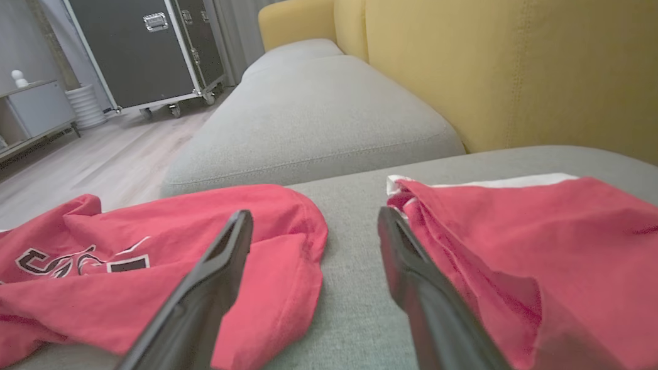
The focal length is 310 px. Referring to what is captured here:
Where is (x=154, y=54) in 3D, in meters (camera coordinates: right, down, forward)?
(-1.265, -0.950, 2.186)

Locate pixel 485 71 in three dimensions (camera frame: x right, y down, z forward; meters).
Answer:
(0.238, -0.173, 0.490)

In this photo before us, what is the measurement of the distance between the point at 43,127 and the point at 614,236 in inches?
117.12

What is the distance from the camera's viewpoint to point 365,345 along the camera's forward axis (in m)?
0.164

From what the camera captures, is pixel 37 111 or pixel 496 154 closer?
pixel 496 154

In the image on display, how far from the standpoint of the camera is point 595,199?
0.213 metres

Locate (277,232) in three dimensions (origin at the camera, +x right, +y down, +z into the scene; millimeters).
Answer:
(-40, 37, 238)

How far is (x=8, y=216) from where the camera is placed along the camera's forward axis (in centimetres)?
131.2

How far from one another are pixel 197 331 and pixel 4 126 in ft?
9.529

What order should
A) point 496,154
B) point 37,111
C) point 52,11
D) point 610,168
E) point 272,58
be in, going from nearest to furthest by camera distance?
point 610,168
point 496,154
point 272,58
point 37,111
point 52,11

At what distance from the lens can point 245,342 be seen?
0.495ft

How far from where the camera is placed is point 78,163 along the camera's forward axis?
6.011ft

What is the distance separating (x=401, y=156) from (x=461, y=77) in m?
0.177

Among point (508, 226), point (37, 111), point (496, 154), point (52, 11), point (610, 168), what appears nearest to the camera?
point (508, 226)

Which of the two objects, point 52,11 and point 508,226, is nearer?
point 508,226

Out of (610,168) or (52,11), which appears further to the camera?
(52,11)

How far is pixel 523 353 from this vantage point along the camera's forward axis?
0.387ft

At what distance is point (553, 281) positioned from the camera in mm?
146

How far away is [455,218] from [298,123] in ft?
1.486

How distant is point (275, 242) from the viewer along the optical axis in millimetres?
219

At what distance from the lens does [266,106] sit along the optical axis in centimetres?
70.6

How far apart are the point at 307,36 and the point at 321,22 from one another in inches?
5.96

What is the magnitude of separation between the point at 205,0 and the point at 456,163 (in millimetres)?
3373
